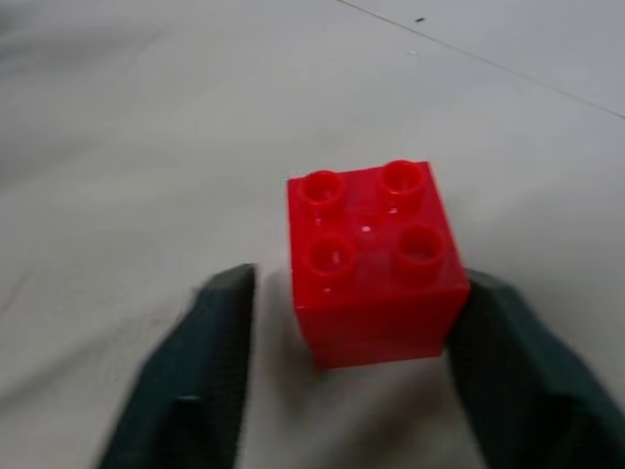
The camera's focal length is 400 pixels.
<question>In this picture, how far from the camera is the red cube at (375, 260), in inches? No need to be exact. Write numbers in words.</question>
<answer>three inches</answer>
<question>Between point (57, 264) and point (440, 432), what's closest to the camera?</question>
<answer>point (440, 432)</answer>
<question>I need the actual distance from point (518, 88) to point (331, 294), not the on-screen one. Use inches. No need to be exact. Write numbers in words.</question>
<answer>five inches</answer>
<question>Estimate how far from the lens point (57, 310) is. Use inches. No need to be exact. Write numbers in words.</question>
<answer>four inches</answer>
